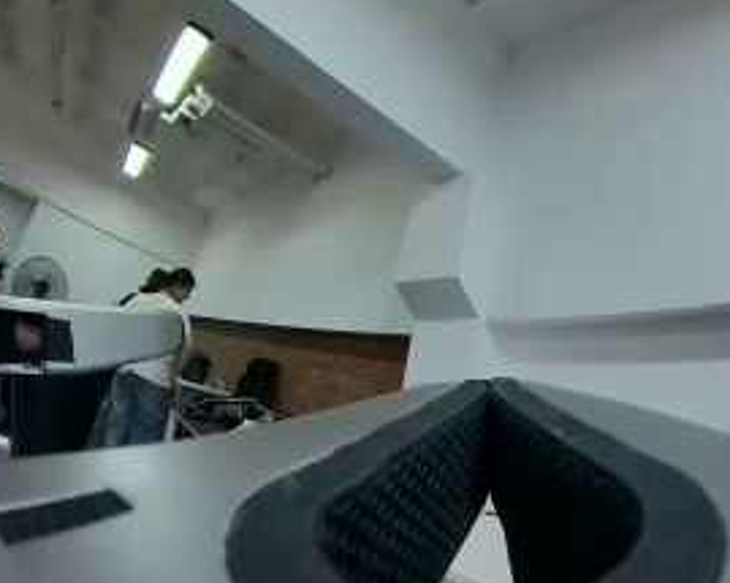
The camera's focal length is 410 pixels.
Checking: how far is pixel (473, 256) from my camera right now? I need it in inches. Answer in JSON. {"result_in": 68.0}
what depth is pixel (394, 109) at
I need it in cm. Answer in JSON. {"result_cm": 161.9}
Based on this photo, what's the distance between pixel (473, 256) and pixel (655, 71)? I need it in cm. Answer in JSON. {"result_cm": 117.9}
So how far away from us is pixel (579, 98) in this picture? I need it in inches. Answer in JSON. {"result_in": 63.2}
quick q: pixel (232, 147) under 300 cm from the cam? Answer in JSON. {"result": false}
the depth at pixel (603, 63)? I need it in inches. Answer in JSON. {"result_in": 60.4}
